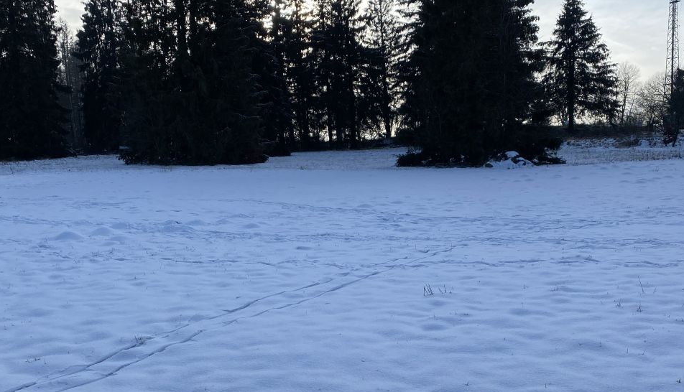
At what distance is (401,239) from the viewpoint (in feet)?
27.4

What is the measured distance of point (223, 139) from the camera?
88.7ft

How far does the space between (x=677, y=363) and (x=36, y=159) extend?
3787 cm

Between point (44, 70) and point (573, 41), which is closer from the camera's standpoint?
point (44, 70)

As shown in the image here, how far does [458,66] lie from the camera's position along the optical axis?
22.0 metres

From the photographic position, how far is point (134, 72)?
2733 cm

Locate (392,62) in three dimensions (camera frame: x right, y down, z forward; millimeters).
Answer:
(4640, -12221, 45175)

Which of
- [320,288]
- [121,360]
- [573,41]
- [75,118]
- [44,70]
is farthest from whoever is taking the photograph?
[75,118]

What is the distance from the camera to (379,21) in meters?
46.2

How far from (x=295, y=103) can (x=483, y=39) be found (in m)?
24.1

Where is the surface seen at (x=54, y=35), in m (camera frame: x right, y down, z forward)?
(-21.96, -12.29, 38.72)

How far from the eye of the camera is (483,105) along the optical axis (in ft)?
71.4

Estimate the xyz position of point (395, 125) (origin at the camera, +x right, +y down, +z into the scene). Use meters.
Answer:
(5.18, -6.83, 47.80)

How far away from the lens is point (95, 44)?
4268cm

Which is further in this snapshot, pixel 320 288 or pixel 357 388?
pixel 320 288

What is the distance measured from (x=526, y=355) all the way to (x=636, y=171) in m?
15.7

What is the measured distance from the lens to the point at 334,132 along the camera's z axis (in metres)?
49.2

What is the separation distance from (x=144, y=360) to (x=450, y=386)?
7.51 ft

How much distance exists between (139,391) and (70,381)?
59cm

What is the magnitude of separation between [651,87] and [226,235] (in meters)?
36.3

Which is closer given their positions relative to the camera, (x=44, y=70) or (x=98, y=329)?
(x=98, y=329)

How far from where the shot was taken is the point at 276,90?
38.8 meters

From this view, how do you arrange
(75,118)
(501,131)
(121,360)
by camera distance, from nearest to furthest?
(121,360) < (501,131) < (75,118)
